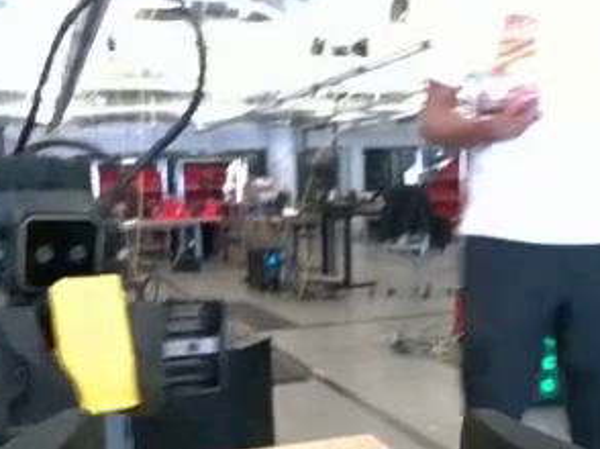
the yellow block located at (88,298) depth:
11.6 in
the yellow block located at (88,298) width estimate:
1.3 in
the yellow block located at (88,298) len:
2.4 in
